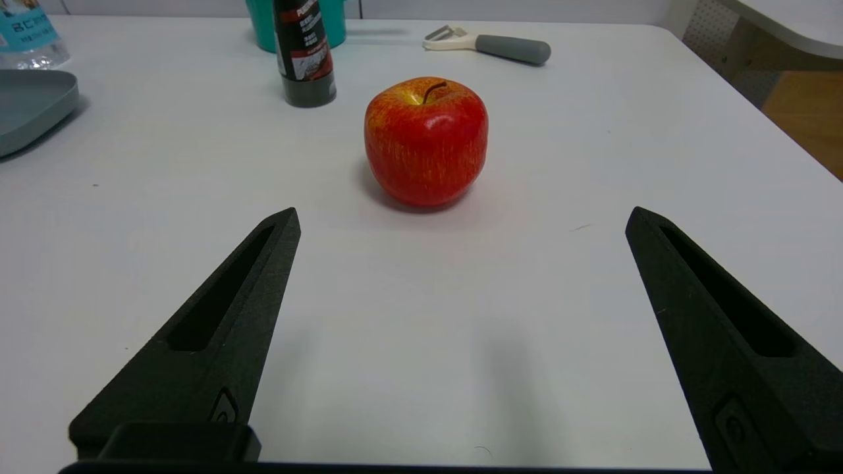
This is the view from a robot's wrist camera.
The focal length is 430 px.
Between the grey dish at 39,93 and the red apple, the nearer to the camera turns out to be the red apple.
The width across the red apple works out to 73 mm.
